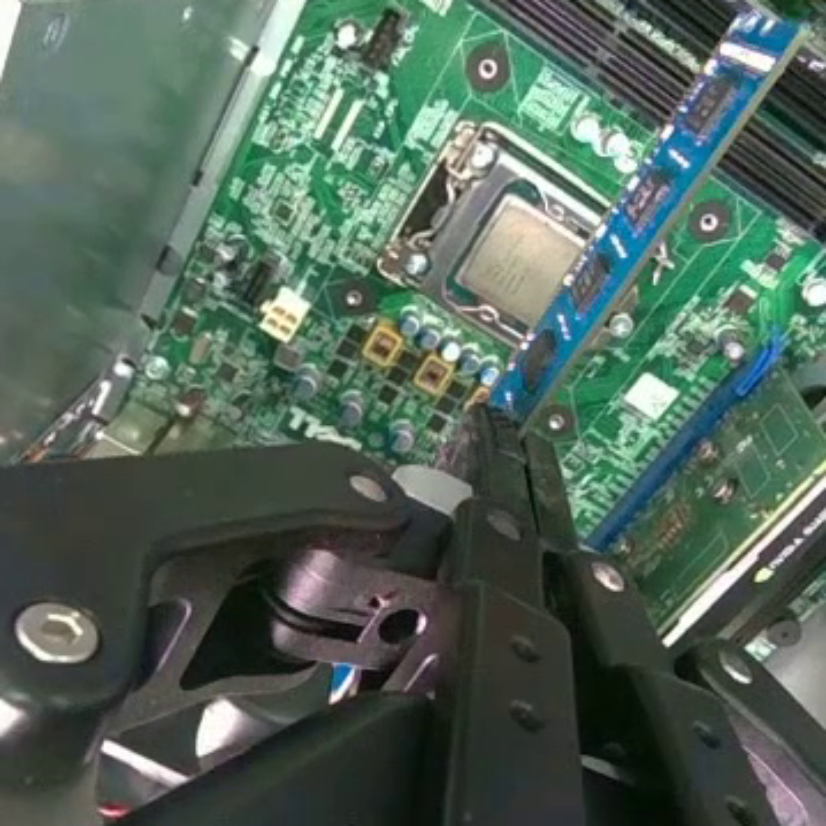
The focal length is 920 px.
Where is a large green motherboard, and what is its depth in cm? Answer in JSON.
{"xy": [389, 118], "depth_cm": 25.3}
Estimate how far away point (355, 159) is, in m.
0.260
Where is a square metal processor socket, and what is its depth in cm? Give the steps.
Position in the image: (511, 249)
Edges: (492, 305), (548, 215)
Size in the image = √((548 − 492)² + (305 − 215)²) = 106 px
Actual size ≈ 3.0 cm
Distance = focal length × actual size ÷ size in the image = 920 × 3.0 ÷ 106 = 26.0 cm
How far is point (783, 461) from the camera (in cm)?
23.4
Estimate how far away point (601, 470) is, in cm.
30.4
